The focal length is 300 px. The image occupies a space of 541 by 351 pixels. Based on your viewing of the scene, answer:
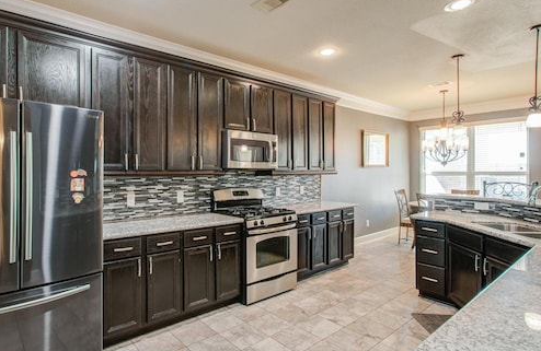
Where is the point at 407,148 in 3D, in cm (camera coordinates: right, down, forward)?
(307, -63, 719)

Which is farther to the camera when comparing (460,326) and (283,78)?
(283,78)

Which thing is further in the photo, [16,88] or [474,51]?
[474,51]

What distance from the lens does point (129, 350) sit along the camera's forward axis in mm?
2344

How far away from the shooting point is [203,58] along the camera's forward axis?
10.7ft

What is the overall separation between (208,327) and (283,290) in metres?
1.04

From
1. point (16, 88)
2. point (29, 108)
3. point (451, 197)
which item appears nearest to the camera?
point (29, 108)

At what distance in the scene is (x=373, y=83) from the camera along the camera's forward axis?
15.4 feet

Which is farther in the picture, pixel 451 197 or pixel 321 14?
pixel 451 197

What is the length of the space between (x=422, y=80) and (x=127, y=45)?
13.0 feet

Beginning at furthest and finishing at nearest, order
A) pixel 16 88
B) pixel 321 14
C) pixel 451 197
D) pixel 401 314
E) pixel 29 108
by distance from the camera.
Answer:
pixel 451 197 → pixel 401 314 → pixel 321 14 → pixel 16 88 → pixel 29 108

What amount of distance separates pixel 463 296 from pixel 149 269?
2.91 meters

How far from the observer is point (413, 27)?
9.22ft

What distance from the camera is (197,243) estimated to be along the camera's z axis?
2828 mm

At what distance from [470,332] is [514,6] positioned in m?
2.64

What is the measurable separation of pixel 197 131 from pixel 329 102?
94.6 inches

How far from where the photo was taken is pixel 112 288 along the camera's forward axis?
7.58 feet

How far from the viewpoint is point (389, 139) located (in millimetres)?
6554

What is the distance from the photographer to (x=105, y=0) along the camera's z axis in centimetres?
216

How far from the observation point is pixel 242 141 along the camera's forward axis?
11.4 feet

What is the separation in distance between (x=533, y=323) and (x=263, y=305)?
245 cm

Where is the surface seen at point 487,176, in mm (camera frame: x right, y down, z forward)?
(4092, 8, 6206)

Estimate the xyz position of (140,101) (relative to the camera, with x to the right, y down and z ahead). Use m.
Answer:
(-1.20, -0.69, 2.69)
